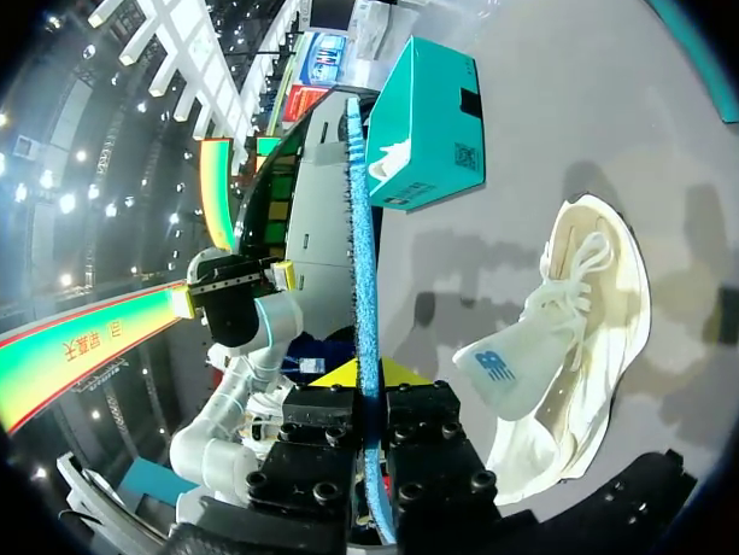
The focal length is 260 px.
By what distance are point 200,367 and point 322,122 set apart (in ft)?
19.959

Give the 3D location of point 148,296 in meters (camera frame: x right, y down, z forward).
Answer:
(-5.013, 0.486, 4.191)

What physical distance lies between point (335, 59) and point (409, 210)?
23.724 feet

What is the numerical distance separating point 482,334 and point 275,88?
8162 millimetres

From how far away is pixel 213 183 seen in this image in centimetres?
520.4

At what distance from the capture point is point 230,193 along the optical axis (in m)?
5.378

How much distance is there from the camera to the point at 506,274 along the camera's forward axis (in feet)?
1.067

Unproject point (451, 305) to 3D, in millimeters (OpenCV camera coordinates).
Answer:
(156, 54, 467)

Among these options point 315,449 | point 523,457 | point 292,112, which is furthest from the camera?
point 292,112

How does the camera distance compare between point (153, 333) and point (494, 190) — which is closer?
point (494, 190)

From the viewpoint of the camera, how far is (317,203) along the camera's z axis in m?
2.482

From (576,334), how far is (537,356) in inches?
1.43

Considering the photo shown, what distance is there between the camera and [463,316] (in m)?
0.425

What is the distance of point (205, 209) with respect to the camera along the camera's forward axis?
5.220 meters

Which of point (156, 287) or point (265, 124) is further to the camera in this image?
point (265, 124)

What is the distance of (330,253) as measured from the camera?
8.376 feet

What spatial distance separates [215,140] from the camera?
504.5 cm
